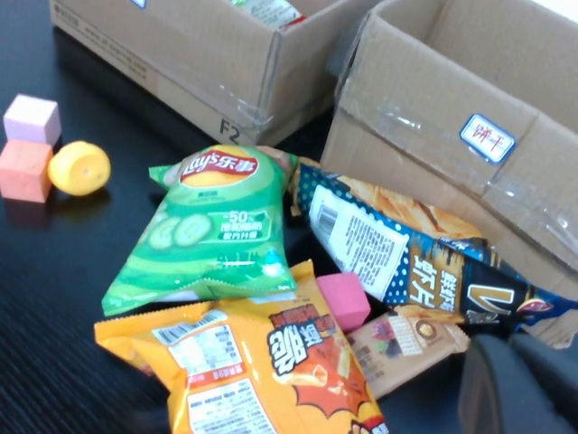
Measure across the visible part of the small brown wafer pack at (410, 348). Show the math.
Physical size ≈ 5.3 cm
Opposite edges: (391, 312), (423, 371)
Apparent size = √((423 − 391)² + (371 − 312)²) = 67 px
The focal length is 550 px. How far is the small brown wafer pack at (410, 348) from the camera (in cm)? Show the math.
Distance = focal length × physical size ÷ apparent size = 550 × 5.3 ÷ 67 = 43.5 cm
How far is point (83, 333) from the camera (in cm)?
40.9
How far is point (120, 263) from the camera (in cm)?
45.1
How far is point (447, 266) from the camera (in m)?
0.411
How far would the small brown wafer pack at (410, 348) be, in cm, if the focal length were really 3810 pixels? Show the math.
Distance = focal length × physical size ÷ apparent size = 3810 × 5.3 ÷ 67 = 301.4 cm
